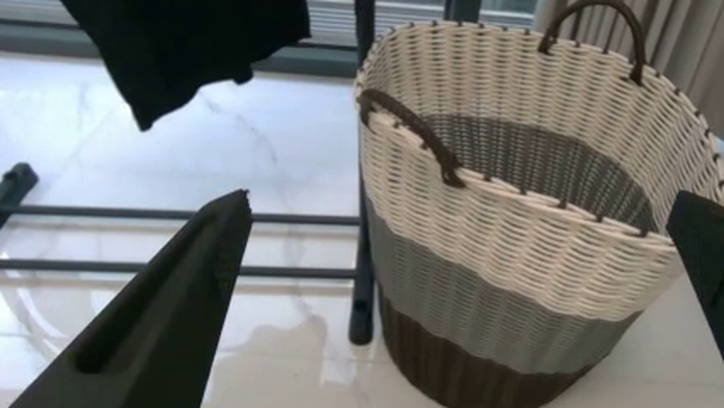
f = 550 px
Q: Who's closer to the camera, the spot at (79, 89) or the spot at (531, 67)?
A: spot at (531, 67)
Q: From where the camera is, is the spot at (339, 216) the more distant one compared to the spot at (16, 38)?
A: no
Q: Estimate the camera's range to the spot at (67, 45). I need it in meters. Number only.
A: 1.60
Q: How far from the camera would you say the spot at (214, 101) is (meters)? Number only.
A: 1.46
